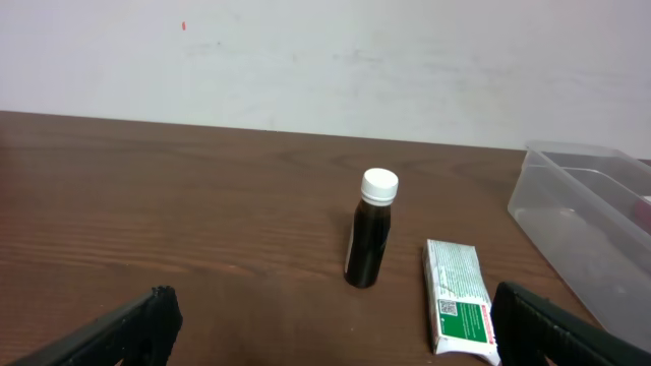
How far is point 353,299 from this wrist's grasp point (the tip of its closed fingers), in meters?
0.220

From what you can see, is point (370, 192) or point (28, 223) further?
point (28, 223)

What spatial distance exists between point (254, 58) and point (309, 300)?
16.11 inches

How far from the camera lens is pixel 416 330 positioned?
0.916 feet

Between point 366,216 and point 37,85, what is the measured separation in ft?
2.066

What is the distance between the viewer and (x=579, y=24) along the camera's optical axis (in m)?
0.528

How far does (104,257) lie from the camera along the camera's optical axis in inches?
12.49

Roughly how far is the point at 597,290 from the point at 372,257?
0.216 m

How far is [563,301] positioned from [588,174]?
187mm

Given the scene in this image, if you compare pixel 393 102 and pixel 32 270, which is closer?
pixel 32 270

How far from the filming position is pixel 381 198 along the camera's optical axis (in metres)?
0.270

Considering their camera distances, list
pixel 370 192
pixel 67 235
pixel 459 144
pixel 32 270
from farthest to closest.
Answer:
pixel 459 144, pixel 67 235, pixel 32 270, pixel 370 192

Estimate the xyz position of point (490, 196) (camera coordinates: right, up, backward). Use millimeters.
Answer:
(237, -19, -481)

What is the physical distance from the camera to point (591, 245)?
31.4cm

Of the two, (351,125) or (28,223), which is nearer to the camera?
(28,223)

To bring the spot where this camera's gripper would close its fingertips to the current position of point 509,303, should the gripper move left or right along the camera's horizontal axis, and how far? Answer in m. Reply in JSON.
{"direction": "right", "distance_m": 0.049}

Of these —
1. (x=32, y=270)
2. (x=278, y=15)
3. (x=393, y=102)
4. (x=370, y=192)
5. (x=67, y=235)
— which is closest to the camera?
(x=370, y=192)

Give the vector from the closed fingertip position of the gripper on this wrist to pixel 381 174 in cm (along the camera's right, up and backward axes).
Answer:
(4.6, 4.2, -18.1)

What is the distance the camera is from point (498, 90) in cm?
58.0

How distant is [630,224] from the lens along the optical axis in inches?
10.68

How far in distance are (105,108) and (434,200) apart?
579 mm

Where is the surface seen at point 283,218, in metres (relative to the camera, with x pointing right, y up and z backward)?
(-0.054, -0.041, -0.396)

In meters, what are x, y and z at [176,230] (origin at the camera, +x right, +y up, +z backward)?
(-0.166, -0.051, -0.360)

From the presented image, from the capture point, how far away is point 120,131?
552 millimetres

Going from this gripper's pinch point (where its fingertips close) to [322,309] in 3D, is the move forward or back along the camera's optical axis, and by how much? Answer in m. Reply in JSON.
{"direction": "forward", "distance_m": 0.195}

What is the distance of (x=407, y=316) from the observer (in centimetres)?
29.0
